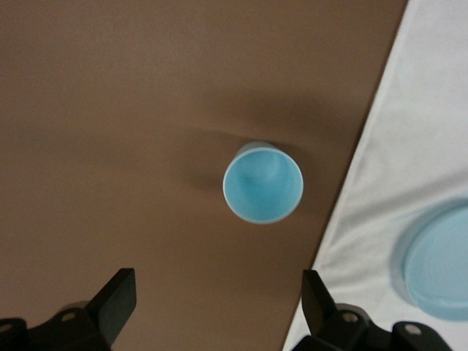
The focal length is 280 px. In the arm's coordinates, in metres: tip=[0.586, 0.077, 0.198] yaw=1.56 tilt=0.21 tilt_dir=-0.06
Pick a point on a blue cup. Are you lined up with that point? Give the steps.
Blue cup: pixel (262, 182)
Where the gripper would land: (226, 205)
Offset right in the picture ≈ 0.041 m
Offset up in the picture ≈ -0.001 m
Picture right, in the arm's axes = (cos(yaw), sin(yaw)) = (cos(1.56), sin(1.56)) = (0.011, 1.000)
Picture up, in the arm's axes = (-sin(yaw), cos(yaw)) = (-1.000, 0.011)
Move = offset right × picture right + offset up × picture up = 0.041 × (0.011, 1.000) + (-0.001) × (-1.000, 0.011) = (0.001, 0.041) m
Goal = tip + move = (0.586, 0.077) + (0.001, 0.041) = (0.587, 0.118) m
Length of the move = √(0.001² + 0.041²) = 0.041 m
Lined up (within 0.02 m)? 0.041 ≥ 0.02, so no
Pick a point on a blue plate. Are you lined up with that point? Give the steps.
Blue plate: pixel (436, 259)
Where the gripper would land: (226, 205)
Offset right in the picture ≈ 0.282 m
Offset up in the picture ≈ -0.118 m
Picture right, in the arm's axes = (cos(yaw), sin(yaw)) = (cos(1.56), sin(1.56)) = (0.011, 1.000)
Picture up, in the arm's axes = (-sin(yaw), cos(yaw)) = (-1.000, 0.011)
Move = offset right × picture right + offset up × picture up = 0.282 × (0.011, 1.000) + (-0.118) × (-1.000, 0.011) = (0.121, 0.281) m
Goal = tip + move = (0.586, 0.077) + (0.121, 0.281) = (0.707, 0.358) m
Length of the move = √(0.121² + 0.281²) = 0.306 m
Lined up (within 0.02 m)? 0.306 ≥ 0.02, so no
